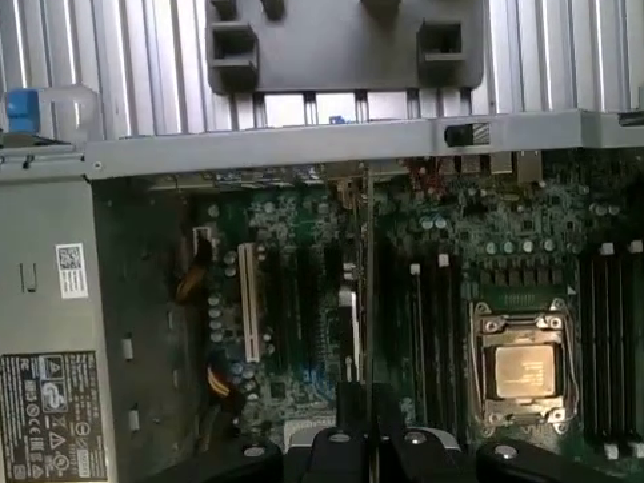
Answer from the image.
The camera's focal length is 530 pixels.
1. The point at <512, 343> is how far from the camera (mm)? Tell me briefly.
The point at <512, 343> is at a depth of 382mm.
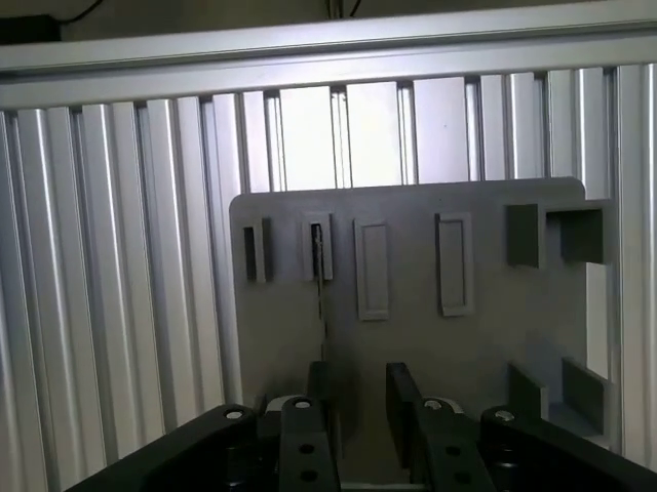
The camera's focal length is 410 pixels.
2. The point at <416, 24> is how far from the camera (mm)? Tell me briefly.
The point at <416, 24> is at a depth of 235mm.
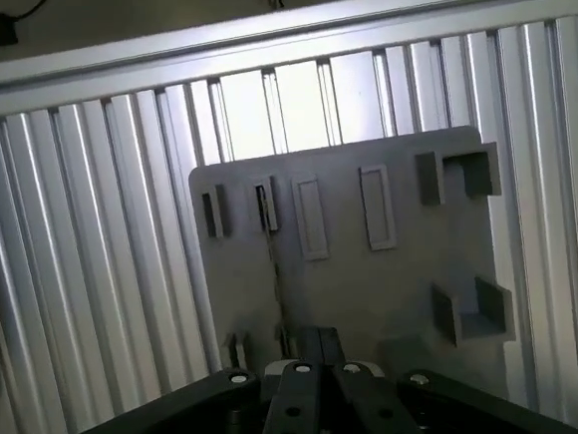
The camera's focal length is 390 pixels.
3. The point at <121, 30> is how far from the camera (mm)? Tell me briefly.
The point at <121, 30> is at a depth of 1105mm.
